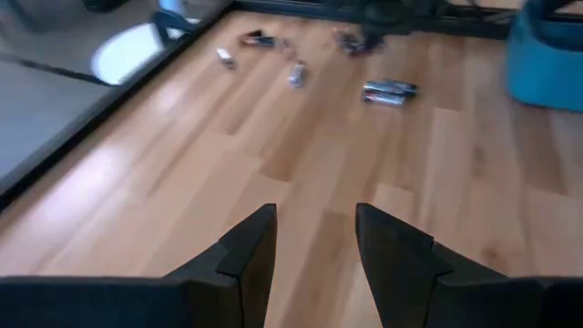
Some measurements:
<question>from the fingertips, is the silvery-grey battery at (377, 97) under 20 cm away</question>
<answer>Nope.</answer>
